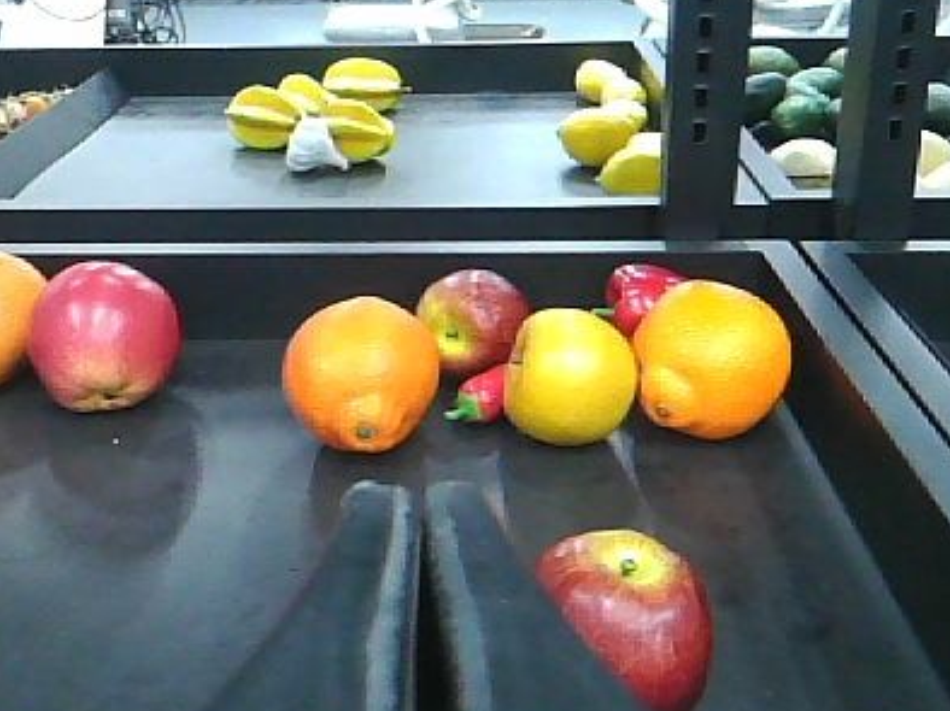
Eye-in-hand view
[request] If the photo were cut along a vertical line running between the orange at (362,360) and the dark red apple, which piece would hold the dark red apple, the right or left one? Return JSON.
[reply] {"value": "right"}
[request] Going from the top of the image toward the bottom, which do you get to later: the dark red apple or the red pepper at (481,396)? Return JSON.
[reply] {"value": "the dark red apple"}
[request] If the dark red apple started tipping sideways toward the orange at (362,360), which side of the dark red apple, right or left as the camera sees it, would need a brace? Return JSON.
[reply] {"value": "left"}
[request] If a depth map placed the dark red apple at the distance where the orange at (362,360) really is, would the mapped distance for the dark red apple be too low or too high? Return JSON.
[reply] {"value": "too high"}
